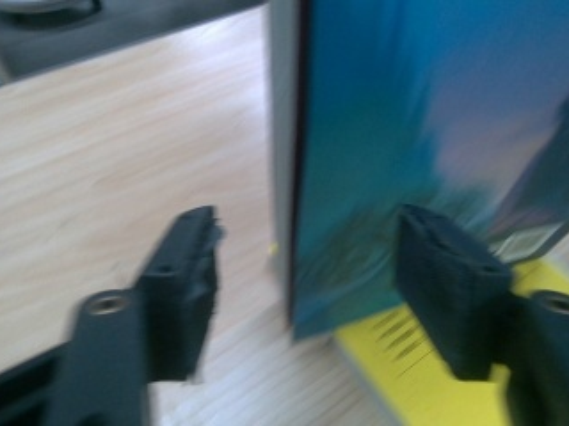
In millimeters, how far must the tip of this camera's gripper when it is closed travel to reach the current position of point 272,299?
138

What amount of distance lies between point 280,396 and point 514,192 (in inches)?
6.04

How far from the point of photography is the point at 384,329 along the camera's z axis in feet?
0.696

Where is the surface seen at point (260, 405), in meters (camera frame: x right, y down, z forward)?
(-0.013, 0.104, 0.206)

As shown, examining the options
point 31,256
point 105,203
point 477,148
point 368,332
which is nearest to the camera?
point 477,148

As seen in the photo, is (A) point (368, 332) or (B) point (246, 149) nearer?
(A) point (368, 332)

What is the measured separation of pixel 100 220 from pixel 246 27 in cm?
29.6

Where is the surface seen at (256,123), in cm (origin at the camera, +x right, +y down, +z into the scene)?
(-2.5, -8.0, 34.5)

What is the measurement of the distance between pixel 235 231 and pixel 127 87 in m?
0.209

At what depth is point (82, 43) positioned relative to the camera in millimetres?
1537

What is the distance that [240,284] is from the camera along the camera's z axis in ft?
0.816

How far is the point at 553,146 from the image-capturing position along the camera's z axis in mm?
148

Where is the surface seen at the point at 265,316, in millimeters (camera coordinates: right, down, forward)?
(-12, 64, 236)

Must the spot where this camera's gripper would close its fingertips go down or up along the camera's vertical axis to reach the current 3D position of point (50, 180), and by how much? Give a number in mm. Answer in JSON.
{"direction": "up", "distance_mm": 34}

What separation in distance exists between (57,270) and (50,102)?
0.196 meters

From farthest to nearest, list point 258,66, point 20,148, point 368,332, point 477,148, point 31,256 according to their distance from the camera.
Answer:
point 258,66 > point 20,148 > point 31,256 > point 368,332 > point 477,148

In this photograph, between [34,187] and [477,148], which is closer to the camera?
[477,148]

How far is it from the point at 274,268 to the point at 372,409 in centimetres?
9.9

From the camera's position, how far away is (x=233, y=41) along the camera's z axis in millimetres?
429

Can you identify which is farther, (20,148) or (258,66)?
(258,66)

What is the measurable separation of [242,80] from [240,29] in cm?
10.2

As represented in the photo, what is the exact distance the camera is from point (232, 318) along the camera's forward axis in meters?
0.235

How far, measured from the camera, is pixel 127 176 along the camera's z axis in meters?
0.303

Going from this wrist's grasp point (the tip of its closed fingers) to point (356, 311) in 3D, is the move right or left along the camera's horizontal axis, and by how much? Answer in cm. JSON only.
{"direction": "right", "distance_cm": 3.2}

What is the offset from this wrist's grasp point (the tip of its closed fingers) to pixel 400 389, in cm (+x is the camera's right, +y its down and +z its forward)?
(5.3, 8.0, 8.0)

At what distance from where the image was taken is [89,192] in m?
0.292

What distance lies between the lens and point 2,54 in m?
1.476
